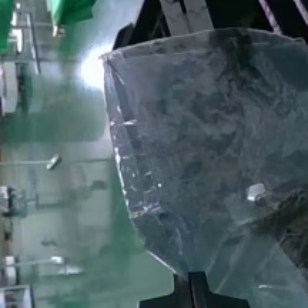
The estimated distance from the surface at (136, 271) to the surface at (84, 96) is 1.65 metres.
By my estimate, the surface at (84, 96) is 4.66 metres from the camera.
Looking through the camera, the surface at (56, 307) is about 5.74 metres away.
The surface at (136, 271) appears at a camera distance of 3.64 metres.
